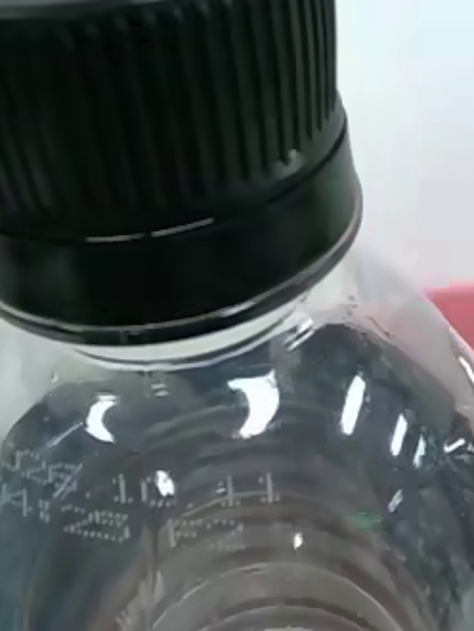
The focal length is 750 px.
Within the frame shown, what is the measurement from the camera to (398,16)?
0.34 metres

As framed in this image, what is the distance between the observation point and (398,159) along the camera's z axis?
0.36 meters

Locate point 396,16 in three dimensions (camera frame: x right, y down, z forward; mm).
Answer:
(72, -136, 336)

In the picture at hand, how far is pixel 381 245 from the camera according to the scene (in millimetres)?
371

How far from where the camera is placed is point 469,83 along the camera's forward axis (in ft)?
1.15

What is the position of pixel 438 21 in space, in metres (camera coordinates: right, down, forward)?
(0.092, -0.135, 0.339)

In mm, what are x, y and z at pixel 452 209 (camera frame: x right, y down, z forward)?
(107, -53, 368)

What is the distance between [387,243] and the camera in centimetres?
37.0

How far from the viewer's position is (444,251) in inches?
14.76

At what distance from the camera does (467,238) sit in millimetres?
374

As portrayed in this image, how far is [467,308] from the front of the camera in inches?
14.27

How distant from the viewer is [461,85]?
0.35 metres
